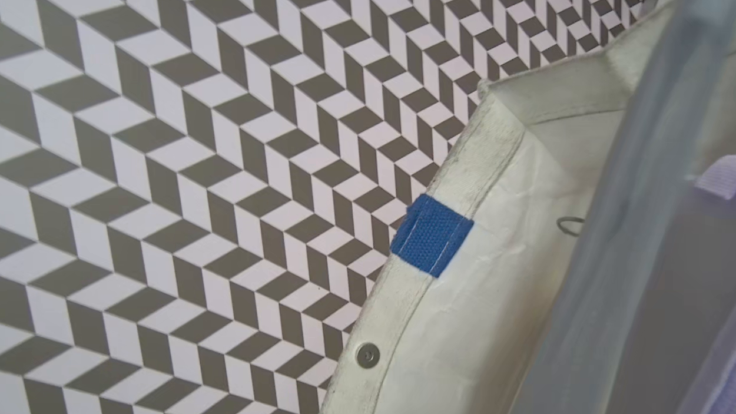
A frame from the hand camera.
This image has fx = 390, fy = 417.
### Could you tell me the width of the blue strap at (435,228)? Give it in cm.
3.5 cm

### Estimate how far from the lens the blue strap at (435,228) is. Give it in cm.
22.7 cm

